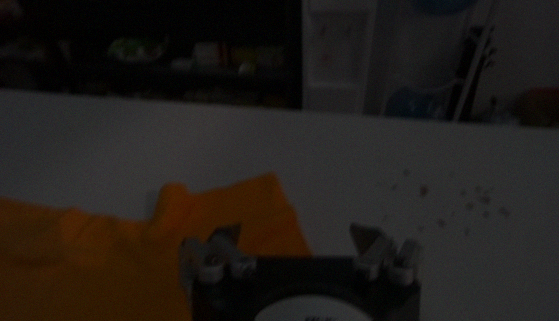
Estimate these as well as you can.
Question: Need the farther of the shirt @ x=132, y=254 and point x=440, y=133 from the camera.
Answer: That would be point x=440, y=133.

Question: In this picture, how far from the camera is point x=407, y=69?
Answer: That's 1597 millimetres.

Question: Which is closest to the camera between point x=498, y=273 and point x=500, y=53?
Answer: Point x=498, y=273, it seems.

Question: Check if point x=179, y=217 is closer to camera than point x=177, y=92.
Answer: Yes

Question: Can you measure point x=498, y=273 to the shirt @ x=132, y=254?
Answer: Best guess: 298 millimetres.

